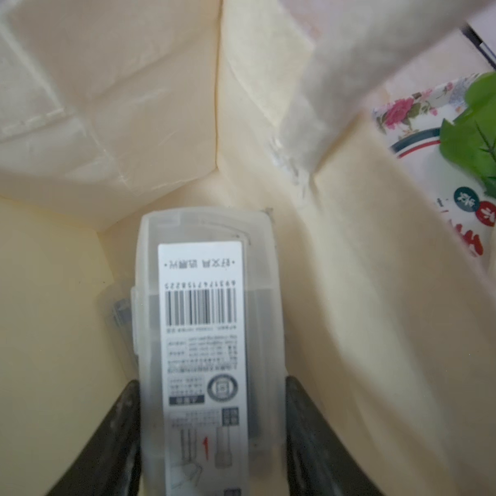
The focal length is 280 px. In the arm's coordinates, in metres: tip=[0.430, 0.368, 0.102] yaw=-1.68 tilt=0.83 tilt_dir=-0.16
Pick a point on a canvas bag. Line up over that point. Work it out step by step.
Canvas bag: pixel (106, 112)
Spot straight below the gripper: (215, 397)
Offset right in the image ≈ -0.042 m
Offset up in the image ≈ 0.089 m
Image right, in the arm's axes = (cos(yaw), sin(yaw)) = (cos(-1.68), sin(-1.68)) = (-0.109, -0.994)
Image up, in the arm's axes = (-sin(yaw), cos(yaw)) = (0.994, -0.109)
Move = offset right × image right + offset up × image up = -0.042 × (-0.109, -0.994) + 0.089 × (0.994, -0.109) = (0.093, 0.032) m
New position = tip + move = (0.430, 0.368) + (0.093, 0.032) = (0.523, 0.400) m
Distance to move = √(0.093² + 0.032²) = 0.098 m
Lined up already (within 0.02 m)? 0.098 ≥ 0.02, so no
